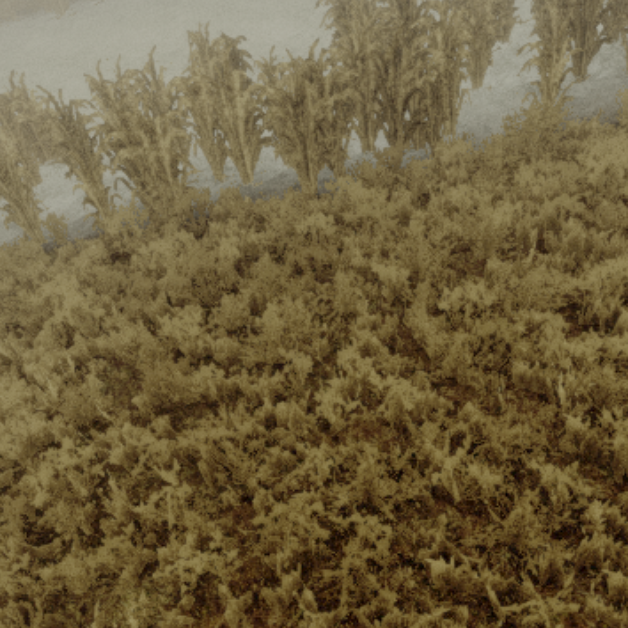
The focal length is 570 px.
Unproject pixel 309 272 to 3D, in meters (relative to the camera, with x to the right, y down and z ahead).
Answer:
(-0.09, -0.48, 6.68)

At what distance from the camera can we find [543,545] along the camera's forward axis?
406 cm

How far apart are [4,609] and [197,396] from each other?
2.44m

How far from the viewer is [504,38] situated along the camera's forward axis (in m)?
10.6

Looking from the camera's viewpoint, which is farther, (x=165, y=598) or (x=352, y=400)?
(x=352, y=400)

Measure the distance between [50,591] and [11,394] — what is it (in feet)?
7.23

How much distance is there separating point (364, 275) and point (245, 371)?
2022mm

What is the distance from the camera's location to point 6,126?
9.38 metres

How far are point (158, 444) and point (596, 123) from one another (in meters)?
7.12

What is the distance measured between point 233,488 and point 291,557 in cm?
96

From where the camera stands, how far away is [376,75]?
26.9ft

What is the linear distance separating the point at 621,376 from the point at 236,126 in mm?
6181

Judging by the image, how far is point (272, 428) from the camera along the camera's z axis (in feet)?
17.8

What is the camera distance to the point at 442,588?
165 inches

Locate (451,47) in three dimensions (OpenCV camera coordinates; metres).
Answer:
(1.91, -3.80, 8.37)

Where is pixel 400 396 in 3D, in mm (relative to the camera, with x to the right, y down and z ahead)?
(735, 739, 5137)

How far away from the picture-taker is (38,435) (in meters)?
5.59

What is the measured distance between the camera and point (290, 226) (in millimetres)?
7488

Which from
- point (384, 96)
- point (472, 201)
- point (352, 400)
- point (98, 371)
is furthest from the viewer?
point (384, 96)

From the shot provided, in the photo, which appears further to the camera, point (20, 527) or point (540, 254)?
point (540, 254)

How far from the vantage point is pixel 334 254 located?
6932 mm

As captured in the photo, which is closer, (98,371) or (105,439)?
(105,439)

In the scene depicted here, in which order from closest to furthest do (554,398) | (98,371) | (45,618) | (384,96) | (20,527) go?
(45,618) → (20,527) → (554,398) → (98,371) → (384,96)
